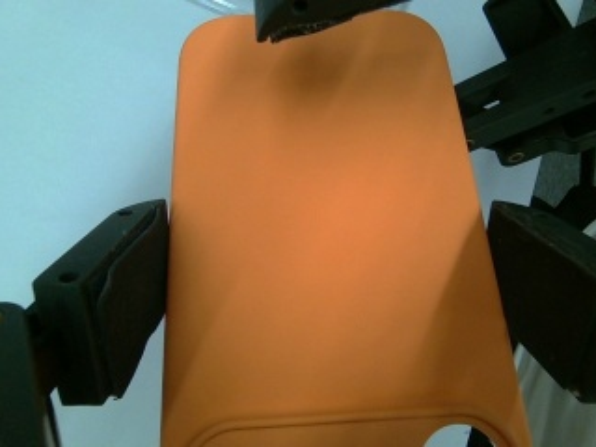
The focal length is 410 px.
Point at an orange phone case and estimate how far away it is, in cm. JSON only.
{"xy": [326, 244], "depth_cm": 8.6}
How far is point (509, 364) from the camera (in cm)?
8.0
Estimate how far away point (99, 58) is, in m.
0.22
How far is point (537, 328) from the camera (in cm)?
7.6
